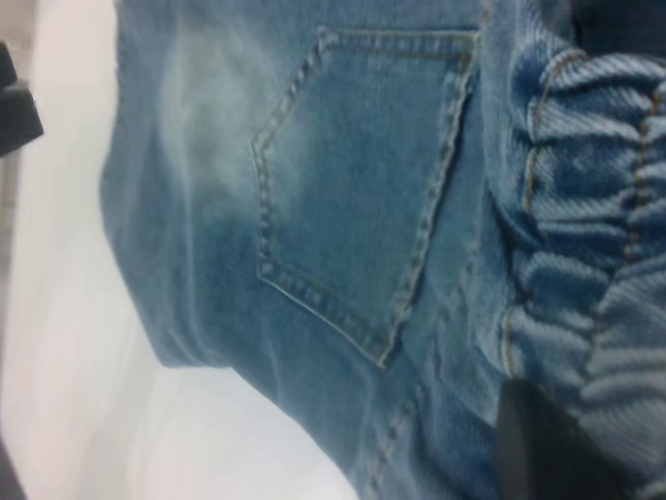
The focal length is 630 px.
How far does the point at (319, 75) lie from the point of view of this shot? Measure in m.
About 0.285 m from the camera.
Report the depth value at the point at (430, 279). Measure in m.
0.231 m from the camera.
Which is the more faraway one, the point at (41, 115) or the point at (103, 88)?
I'd go with the point at (41, 115).
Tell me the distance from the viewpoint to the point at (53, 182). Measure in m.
0.692 m.
